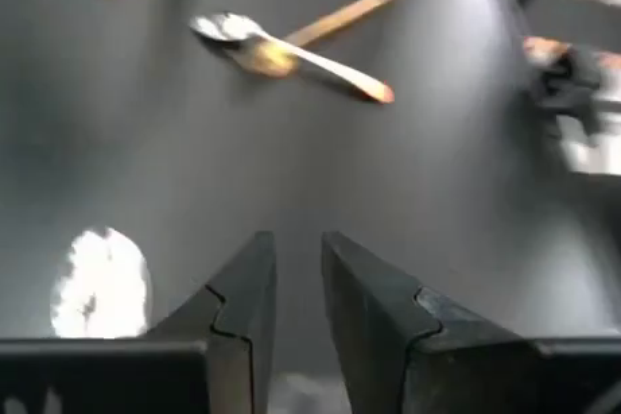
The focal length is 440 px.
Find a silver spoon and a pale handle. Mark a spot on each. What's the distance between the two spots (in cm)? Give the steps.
Silver spoon: pixel (229, 28), depth ≈ 35.5 cm
Pale handle: pixel (376, 89), depth ≈ 35.2 cm
Gap across the image ≈ 12.9 cm
Depth gap = 35.5 − 35.2 = 0.3 cm
Distance = √(gap across the image² + depth gap²) = √(12.9² + 0.3²) = 12.9 cm
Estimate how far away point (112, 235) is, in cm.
25.1
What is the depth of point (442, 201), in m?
0.313
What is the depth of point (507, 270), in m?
0.294
